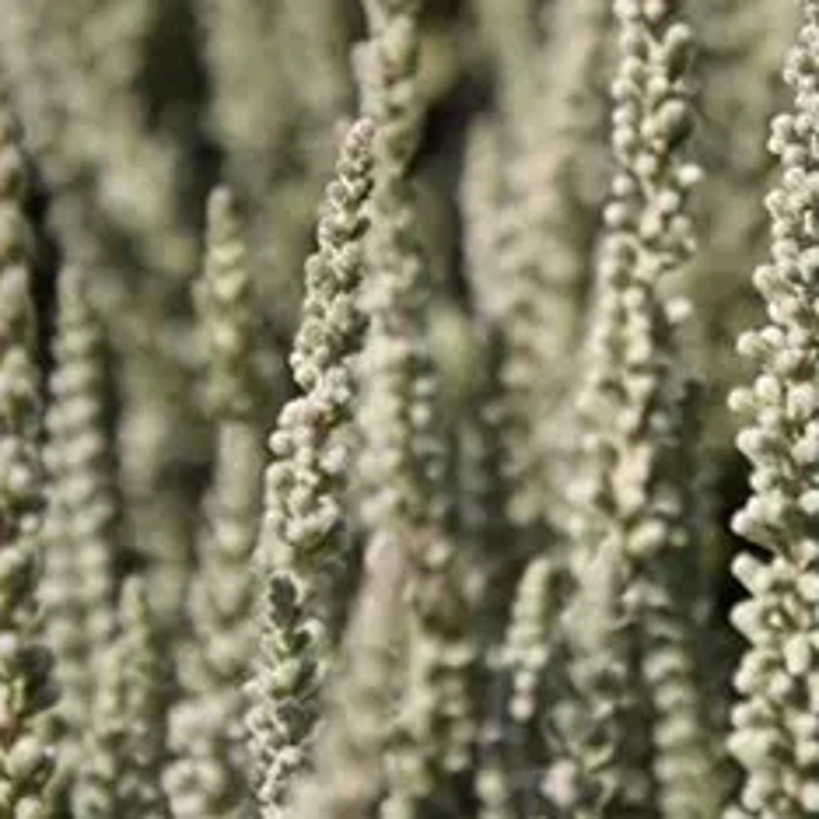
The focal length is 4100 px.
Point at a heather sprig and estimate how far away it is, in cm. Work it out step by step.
Location: (78, 502)
Endpoints: (75, 264), (78, 733)
Apparent size = √((78 - 75)² + (733 - 264)²) = 469 px
True size ≈ 6.0 cm
Depth = focal length × true size / apparent size = 4100 × 6.0 / 469 = 52.5 cm
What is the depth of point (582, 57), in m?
0.60
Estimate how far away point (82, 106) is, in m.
0.63
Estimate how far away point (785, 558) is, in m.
0.45
